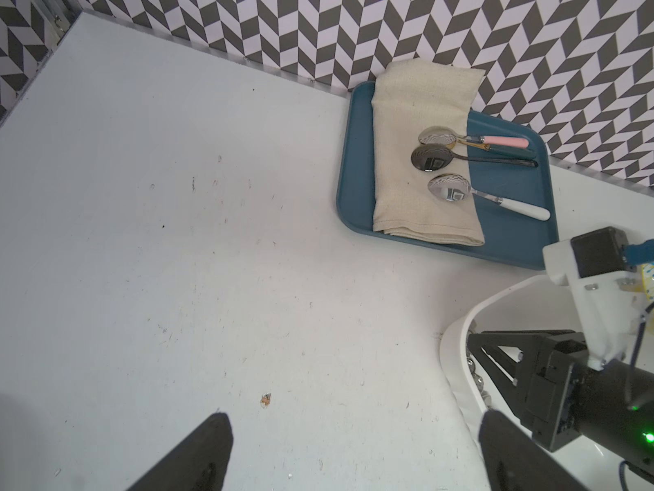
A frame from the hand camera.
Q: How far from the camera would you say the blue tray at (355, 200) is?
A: about 35.4 centimetres
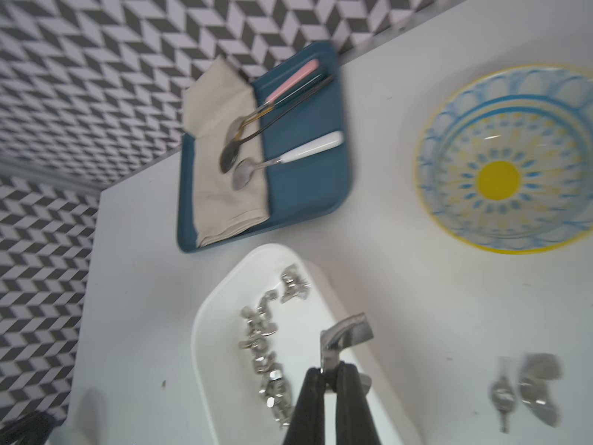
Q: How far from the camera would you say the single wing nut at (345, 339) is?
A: about 9.6 centimetres
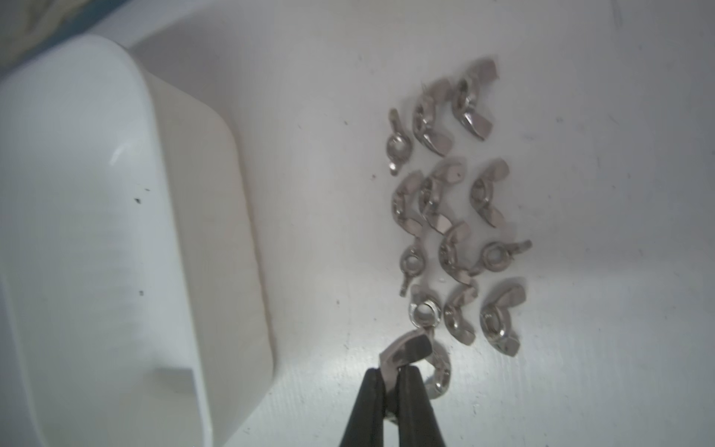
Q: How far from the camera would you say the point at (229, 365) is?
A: about 14.3 centimetres
